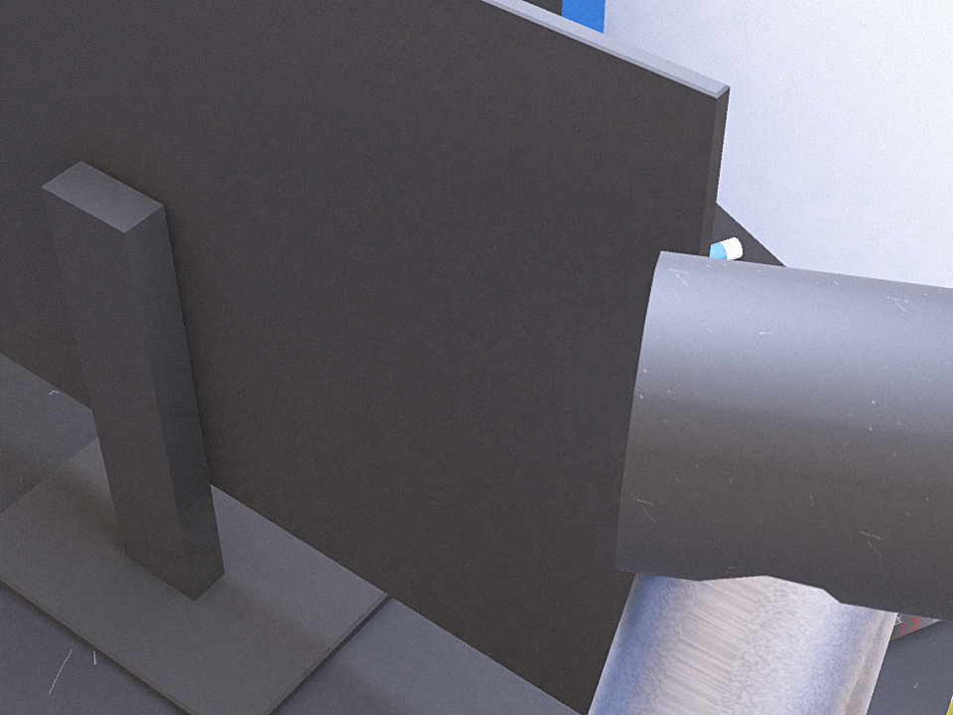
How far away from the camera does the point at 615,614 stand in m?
0.756

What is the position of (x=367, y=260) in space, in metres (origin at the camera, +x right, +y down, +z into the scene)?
(-0.045, -0.040, 0.720)

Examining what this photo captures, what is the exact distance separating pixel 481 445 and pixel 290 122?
0.161 metres

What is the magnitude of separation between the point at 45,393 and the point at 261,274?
1.220 feet

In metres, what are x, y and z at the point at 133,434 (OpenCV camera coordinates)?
(-0.178, 0.040, 0.893)

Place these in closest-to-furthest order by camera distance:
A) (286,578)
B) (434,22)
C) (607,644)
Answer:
(434,22), (607,644), (286,578)

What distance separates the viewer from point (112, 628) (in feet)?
3.131

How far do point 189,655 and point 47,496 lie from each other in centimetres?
15.1

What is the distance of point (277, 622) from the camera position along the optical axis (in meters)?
0.957

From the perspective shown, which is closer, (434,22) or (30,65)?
(434,22)

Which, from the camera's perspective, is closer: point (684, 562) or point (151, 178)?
point (684, 562)

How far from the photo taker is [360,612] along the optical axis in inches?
37.87

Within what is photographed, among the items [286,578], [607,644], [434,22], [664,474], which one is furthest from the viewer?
[286,578]

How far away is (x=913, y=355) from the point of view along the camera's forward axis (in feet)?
1.380

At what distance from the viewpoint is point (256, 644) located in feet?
3.104

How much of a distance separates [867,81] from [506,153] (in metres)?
1.040

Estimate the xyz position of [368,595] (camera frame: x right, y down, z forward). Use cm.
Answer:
(-6.1, 13.4, 97.0)

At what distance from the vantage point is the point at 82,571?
0.983 metres

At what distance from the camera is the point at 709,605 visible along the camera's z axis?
1.471 feet

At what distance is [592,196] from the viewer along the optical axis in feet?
2.005

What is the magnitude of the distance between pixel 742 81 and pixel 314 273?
3.618ft

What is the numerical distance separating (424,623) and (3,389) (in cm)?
32.9
